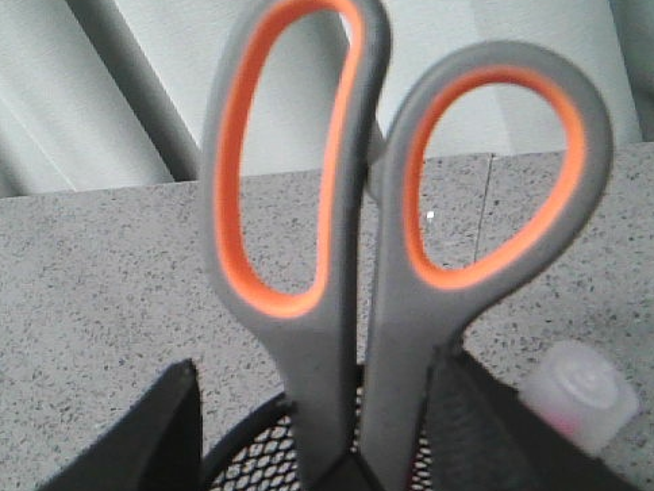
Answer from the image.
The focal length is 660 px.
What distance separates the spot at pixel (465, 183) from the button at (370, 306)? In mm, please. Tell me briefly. The camera can't see the button from here.
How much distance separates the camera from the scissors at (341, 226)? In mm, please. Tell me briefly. That's 124 mm.
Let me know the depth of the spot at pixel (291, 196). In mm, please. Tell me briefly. Around 376 mm.
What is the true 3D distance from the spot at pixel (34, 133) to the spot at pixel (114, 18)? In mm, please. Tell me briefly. Somewhere around 98 mm.
